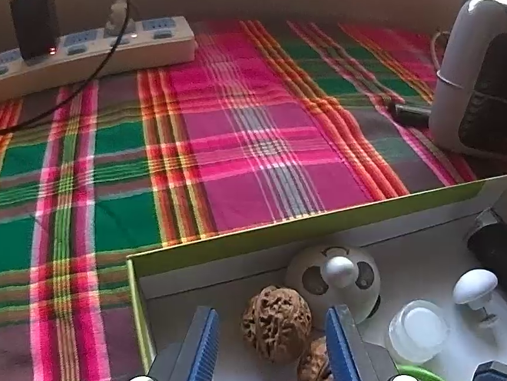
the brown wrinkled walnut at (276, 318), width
2.8 centimeters.
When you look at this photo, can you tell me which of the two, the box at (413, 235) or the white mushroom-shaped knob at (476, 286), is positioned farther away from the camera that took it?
The box.
